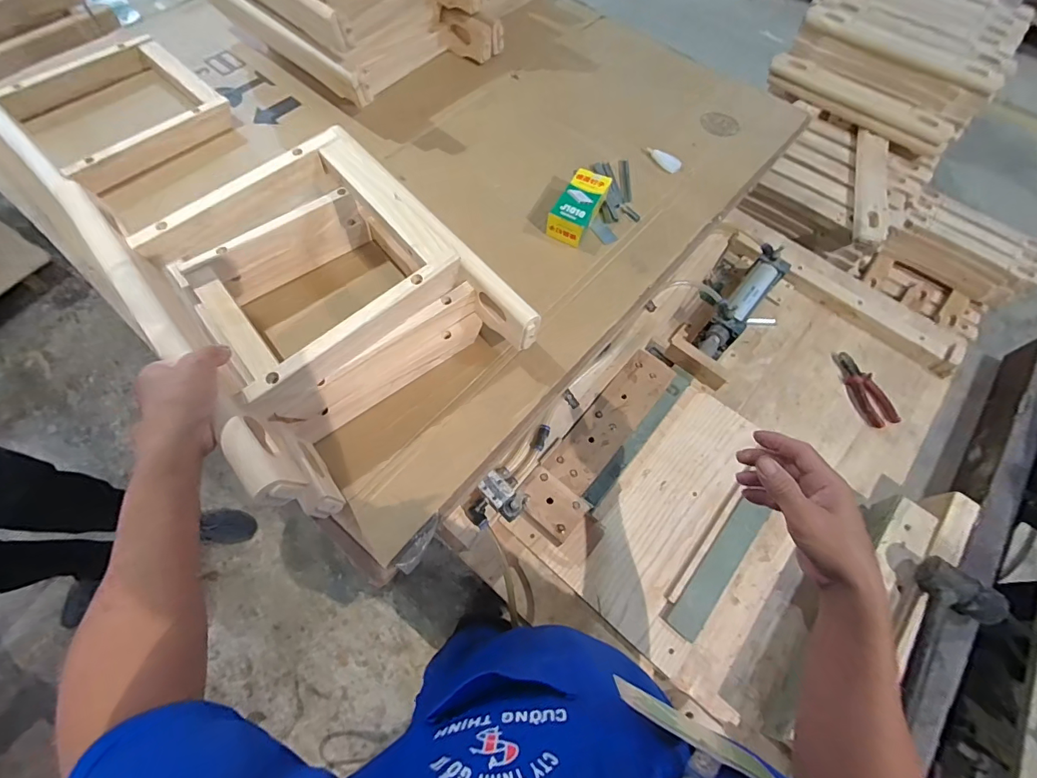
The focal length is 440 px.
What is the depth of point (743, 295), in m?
0.831
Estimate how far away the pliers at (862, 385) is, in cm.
84.5
